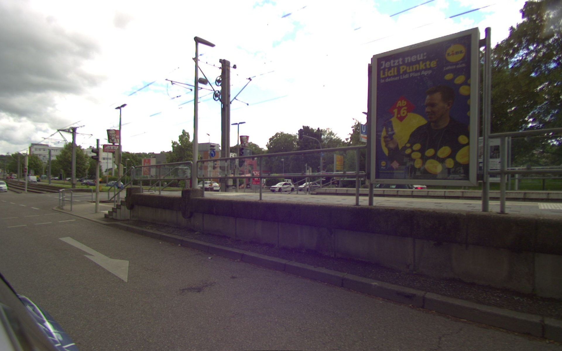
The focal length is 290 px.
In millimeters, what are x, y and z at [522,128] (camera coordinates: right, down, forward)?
(2695, -491, 3204)

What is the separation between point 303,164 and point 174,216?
5812 cm

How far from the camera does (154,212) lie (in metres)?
8.49

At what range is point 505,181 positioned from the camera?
3.30 meters

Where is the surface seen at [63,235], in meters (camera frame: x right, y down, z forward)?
(-5.83, 1.60, 7.97)

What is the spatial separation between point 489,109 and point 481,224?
1.31 metres

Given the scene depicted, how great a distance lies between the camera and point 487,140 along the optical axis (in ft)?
11.3

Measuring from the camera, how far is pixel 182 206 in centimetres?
724

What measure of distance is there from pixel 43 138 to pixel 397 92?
39252 mm

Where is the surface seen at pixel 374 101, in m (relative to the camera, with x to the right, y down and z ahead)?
(1.46, -1.06, 4.35)

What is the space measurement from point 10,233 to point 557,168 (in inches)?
469

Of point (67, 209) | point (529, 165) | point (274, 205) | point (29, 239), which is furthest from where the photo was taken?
point (67, 209)

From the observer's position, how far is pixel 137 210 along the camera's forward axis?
9.25 metres

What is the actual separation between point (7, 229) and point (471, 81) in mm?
12345

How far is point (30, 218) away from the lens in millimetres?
11442

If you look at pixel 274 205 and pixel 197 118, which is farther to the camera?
pixel 197 118

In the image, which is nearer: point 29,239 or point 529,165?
point 529,165

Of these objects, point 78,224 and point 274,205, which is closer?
point 274,205

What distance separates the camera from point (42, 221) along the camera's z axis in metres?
10.6

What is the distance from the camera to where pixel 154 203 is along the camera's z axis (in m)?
8.29

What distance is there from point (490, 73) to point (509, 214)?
5.27 ft

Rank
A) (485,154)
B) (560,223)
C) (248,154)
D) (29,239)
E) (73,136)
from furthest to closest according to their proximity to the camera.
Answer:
(73,136), (29,239), (248,154), (485,154), (560,223)

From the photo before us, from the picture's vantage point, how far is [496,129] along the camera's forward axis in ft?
11.1
